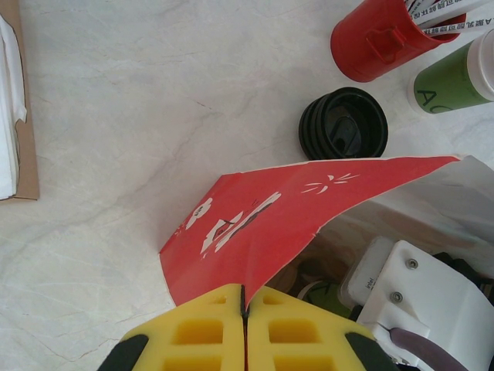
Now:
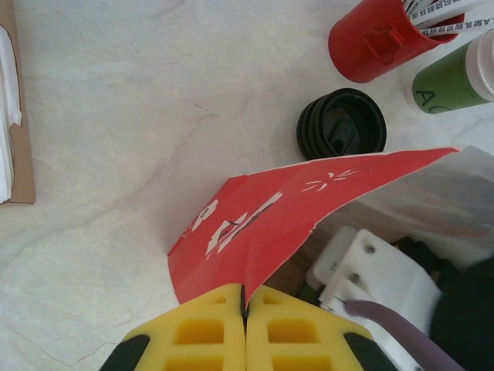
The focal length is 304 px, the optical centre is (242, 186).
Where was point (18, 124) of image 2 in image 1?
[23, 120]
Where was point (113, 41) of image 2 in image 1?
[117, 39]
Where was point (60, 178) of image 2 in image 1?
[64, 175]
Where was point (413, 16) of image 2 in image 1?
[415, 16]
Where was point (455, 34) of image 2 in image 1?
[457, 34]
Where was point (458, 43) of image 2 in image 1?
[460, 43]
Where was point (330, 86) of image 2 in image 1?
[332, 86]
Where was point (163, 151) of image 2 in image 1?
[166, 148]
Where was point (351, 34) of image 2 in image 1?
[353, 33]
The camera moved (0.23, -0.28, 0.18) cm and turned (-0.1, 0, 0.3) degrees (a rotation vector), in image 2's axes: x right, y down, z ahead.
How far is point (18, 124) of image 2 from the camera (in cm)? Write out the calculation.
Same point in image 1: (23, 120)
Lens distortion: small
Without the rotation = (23, 120) rotated by (0.1, 0, -0.3) degrees = (23, 121)
Disparity in x = 23 - 18 = 5 px, too small to triangulate
Depth ≈ 24.2 cm
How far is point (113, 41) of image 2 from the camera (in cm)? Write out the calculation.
Same point in image 1: (117, 39)
Lens distortion: small
Without the rotation = (117, 39) rotated by (0.1, 0, -0.3) degrees = (116, 39)
Disparity in x = 116 - 113 = 3 px, too small to triangulate
Depth ≈ 31.0 cm
